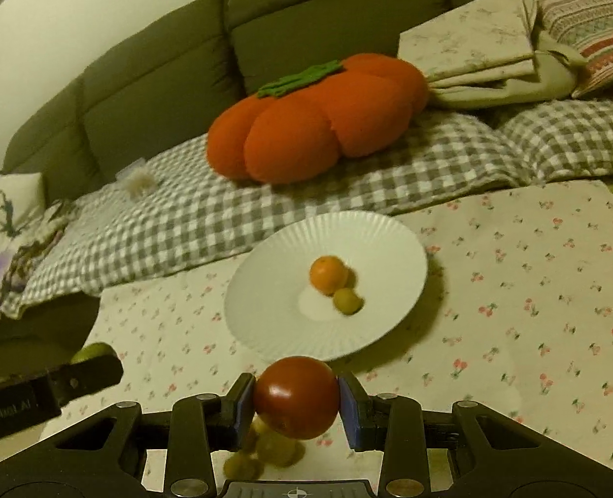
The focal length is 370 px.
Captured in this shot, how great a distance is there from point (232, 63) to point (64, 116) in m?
0.676

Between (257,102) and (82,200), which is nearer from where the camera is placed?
(257,102)

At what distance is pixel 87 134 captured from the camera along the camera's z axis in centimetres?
106.9

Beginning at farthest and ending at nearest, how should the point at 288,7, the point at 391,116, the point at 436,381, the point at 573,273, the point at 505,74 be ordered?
the point at 288,7, the point at 505,74, the point at 391,116, the point at 573,273, the point at 436,381

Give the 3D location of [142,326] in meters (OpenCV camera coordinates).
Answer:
(-0.239, 0.108, 0.487)

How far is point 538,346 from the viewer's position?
0.849 ft

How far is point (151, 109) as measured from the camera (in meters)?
0.977

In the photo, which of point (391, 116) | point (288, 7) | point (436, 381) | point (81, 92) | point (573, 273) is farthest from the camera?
point (81, 92)

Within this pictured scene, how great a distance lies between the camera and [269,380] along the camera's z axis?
0.408 feet

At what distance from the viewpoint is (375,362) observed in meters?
0.311

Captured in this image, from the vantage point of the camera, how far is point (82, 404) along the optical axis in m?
0.403

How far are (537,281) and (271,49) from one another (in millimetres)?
855

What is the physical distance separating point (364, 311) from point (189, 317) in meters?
0.241

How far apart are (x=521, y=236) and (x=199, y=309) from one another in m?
0.408

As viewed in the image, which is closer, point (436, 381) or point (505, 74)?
point (436, 381)

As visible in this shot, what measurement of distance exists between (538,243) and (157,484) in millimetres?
460

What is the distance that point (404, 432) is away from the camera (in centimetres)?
7.4

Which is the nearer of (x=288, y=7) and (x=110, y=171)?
(x=288, y=7)

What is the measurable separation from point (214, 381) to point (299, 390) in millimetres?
278

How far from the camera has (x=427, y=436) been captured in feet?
0.268

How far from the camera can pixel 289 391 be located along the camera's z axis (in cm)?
11.9

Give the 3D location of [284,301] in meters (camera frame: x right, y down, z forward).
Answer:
(-0.024, 0.057, 0.399)

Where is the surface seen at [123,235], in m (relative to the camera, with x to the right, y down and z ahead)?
(-0.325, -0.031, 0.601)
